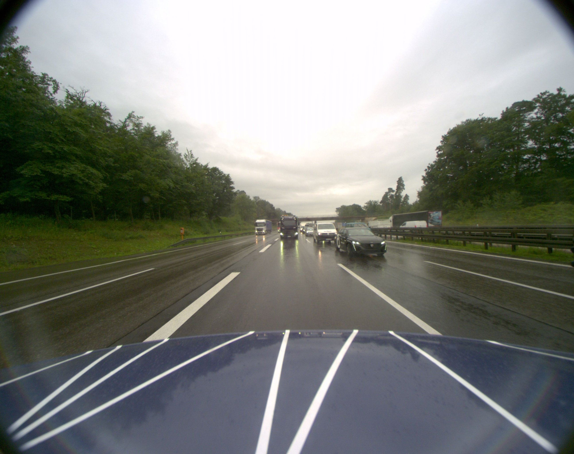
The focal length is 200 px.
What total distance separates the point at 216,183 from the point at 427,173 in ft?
197

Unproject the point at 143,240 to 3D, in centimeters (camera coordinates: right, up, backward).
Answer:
(-1429, -115, -1993)

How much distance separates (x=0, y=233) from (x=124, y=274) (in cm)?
1039

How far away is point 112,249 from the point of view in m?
15.2

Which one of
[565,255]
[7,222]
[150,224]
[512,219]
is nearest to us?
[565,255]

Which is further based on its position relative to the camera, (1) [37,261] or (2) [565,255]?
(1) [37,261]

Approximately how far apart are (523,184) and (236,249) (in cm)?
5780

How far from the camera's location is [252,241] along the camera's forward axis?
86.8 ft

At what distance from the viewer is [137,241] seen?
1901 cm

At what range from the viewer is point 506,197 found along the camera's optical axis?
139 feet

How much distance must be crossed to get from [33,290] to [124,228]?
17264 millimetres

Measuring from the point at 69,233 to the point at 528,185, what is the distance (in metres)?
70.4

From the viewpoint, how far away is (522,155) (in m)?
42.8

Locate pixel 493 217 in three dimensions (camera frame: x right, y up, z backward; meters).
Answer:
(37.77, 2.09, -37.00)

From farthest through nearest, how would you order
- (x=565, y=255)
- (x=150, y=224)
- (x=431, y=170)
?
(x=431, y=170) → (x=150, y=224) → (x=565, y=255)

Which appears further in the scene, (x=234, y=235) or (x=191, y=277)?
(x=234, y=235)

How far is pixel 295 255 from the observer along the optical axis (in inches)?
467

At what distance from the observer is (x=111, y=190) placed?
2244cm

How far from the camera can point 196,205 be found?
37.0 meters

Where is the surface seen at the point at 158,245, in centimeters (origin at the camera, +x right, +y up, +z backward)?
(-1281, -159, -1985)

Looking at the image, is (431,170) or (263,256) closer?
(263,256)

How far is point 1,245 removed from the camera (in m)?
10.7

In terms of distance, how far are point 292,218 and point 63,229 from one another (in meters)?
21.5
